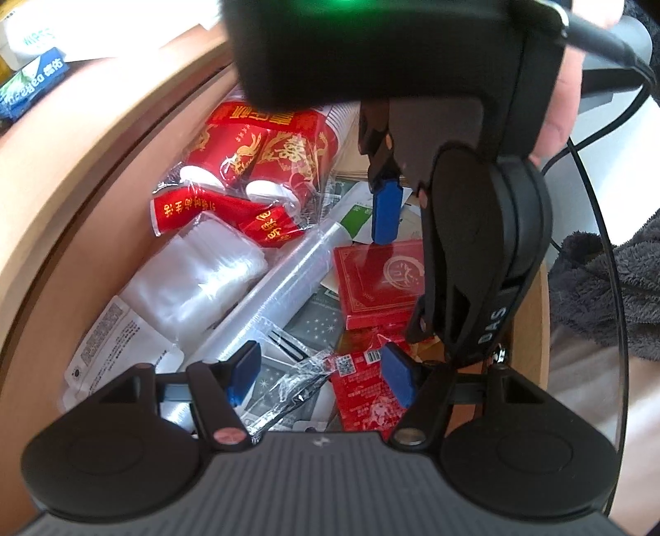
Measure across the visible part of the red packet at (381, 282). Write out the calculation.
True size ≈ 5.8 cm
Endpoints: (377, 245), (387, 324)
Size in the image = √((387 − 377)² + (324 − 245)²) = 80 px
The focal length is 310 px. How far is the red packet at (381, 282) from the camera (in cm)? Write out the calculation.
Distance = focal length × true size ÷ size in the image = 310 × 5.8 ÷ 80 = 22.5 cm
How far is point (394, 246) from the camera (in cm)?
22.2
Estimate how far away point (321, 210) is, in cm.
25.7
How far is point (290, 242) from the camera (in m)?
0.25
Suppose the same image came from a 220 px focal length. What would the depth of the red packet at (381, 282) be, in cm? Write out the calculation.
Distance = focal length × true size ÷ size in the image = 220 × 5.8 ÷ 80 = 15.9 cm
